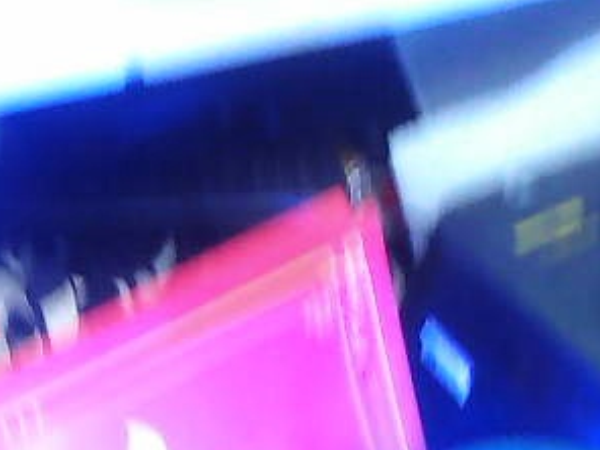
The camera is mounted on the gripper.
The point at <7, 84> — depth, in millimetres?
I'd estimate 412 millimetres.
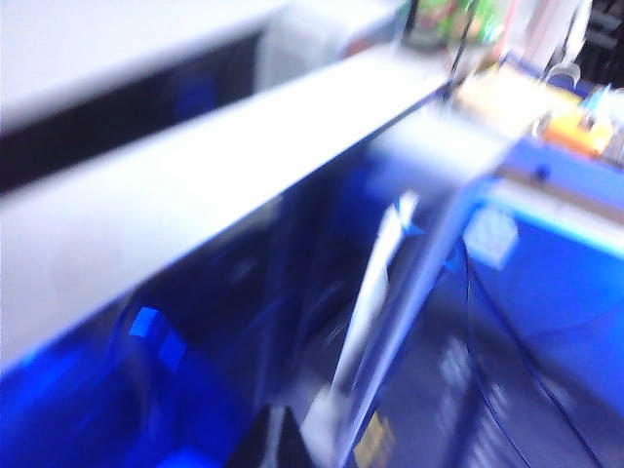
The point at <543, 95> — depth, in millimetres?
I'd estimate 679 millimetres.
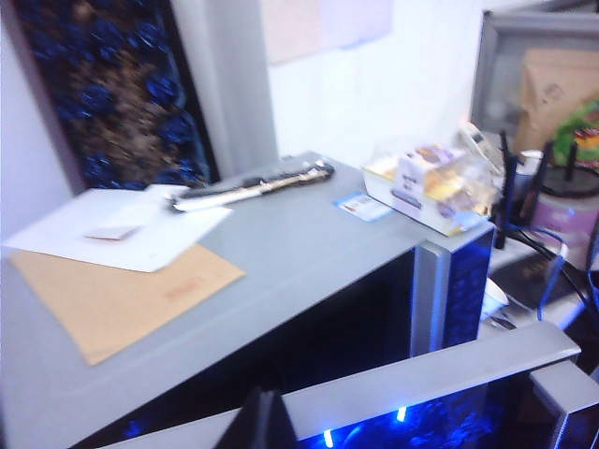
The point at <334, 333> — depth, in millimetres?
I'd estimate 389 millimetres.
